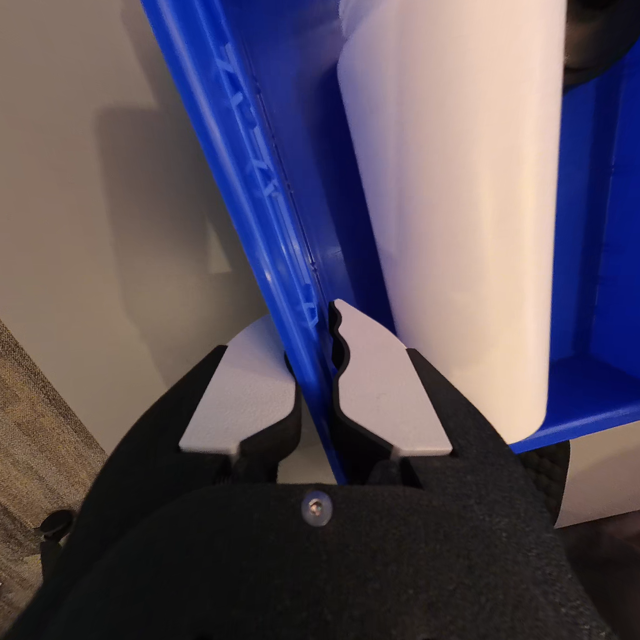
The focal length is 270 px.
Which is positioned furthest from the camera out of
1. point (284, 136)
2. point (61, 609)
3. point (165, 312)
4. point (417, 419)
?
point (165, 312)

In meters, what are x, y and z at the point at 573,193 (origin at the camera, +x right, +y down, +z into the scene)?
(0.155, -0.077, 0.164)

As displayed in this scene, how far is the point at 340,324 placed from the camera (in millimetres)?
109

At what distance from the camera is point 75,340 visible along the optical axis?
176mm

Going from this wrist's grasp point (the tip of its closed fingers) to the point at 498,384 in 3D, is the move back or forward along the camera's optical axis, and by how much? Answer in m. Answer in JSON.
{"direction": "back", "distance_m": 0.020}

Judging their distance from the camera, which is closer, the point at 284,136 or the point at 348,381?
the point at 348,381

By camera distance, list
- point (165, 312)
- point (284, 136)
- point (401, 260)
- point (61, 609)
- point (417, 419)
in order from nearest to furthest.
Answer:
point (61, 609)
point (417, 419)
point (401, 260)
point (284, 136)
point (165, 312)

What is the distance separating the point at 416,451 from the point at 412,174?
88 mm

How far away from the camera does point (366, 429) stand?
6.8 centimetres

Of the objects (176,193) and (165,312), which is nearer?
(176,193)

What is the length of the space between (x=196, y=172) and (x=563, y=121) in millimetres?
203

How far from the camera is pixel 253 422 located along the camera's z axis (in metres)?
0.07

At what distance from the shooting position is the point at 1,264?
15.5 centimetres

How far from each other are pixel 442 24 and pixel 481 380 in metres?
0.13

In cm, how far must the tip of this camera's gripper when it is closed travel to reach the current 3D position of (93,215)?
13.5

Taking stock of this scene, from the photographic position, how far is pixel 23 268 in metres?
0.16

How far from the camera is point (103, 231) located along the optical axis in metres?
0.15

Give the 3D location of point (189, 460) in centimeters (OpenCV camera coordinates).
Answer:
(-2.9, 3.2, 6.0)

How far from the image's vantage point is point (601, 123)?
0.15 m

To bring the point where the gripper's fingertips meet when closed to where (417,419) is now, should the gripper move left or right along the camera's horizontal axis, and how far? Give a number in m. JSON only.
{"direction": "right", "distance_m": 0.027}

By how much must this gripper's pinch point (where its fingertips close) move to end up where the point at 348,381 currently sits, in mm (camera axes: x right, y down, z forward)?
(10, 27, -62)

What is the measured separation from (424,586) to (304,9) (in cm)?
19.8

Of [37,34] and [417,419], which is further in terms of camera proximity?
[37,34]

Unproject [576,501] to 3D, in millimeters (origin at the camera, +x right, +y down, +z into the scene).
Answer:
(275, 195, 288)

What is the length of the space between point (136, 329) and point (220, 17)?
16.3cm

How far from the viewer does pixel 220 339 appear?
18.4cm

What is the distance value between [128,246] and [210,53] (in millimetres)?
126
